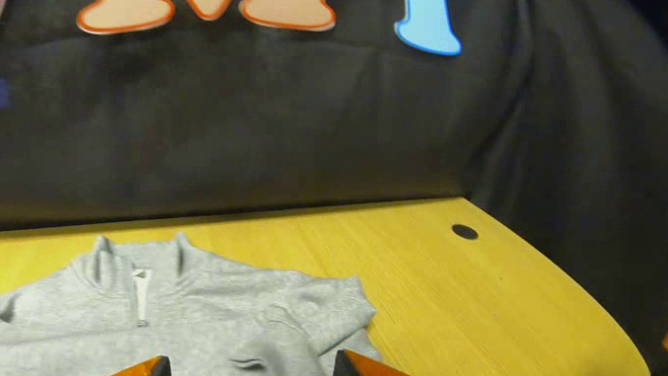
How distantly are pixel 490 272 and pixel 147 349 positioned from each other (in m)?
0.47

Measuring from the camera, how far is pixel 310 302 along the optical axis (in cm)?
30.0

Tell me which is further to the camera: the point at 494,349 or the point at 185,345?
the point at 494,349

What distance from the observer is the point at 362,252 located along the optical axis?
43.5cm

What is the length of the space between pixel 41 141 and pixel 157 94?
187 millimetres

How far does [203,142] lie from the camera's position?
15.91 inches

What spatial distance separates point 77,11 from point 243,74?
0.25 metres

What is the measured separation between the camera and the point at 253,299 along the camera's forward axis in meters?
0.29

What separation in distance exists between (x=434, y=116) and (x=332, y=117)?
19.9 cm

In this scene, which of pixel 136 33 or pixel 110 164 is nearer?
pixel 136 33

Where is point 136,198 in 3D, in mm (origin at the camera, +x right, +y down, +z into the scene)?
(-284, 12, 394)

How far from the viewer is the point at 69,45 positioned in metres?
0.26

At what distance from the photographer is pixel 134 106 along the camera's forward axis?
13.64 inches

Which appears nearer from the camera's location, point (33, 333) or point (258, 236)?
point (33, 333)

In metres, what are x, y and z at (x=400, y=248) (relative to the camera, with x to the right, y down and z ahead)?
(0.102, 0.098, 0.460)

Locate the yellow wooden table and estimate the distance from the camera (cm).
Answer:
(487, 311), 35.0 cm

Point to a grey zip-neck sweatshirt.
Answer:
(172, 351)

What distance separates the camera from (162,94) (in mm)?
357

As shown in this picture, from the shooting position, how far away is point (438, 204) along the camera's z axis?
24.76 inches
